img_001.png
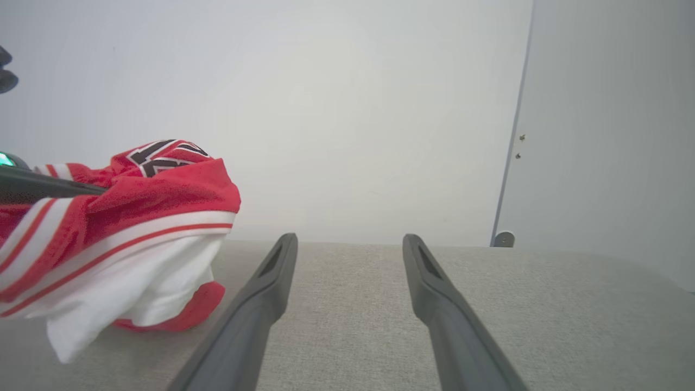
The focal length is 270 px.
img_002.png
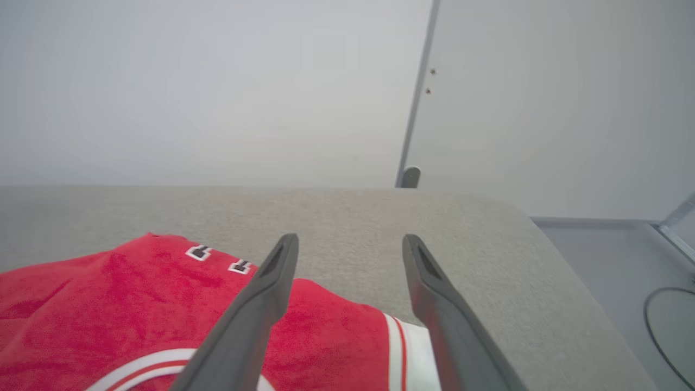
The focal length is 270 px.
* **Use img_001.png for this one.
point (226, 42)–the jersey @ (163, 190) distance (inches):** 18.4
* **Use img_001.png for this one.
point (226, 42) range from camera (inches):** 19.7
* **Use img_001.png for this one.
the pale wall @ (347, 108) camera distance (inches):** 20.4
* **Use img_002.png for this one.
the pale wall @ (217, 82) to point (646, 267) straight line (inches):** 51.9
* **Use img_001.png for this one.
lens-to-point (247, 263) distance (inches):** 14.9
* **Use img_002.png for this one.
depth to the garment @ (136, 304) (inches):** 7.3
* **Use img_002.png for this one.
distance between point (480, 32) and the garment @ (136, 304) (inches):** 25.1
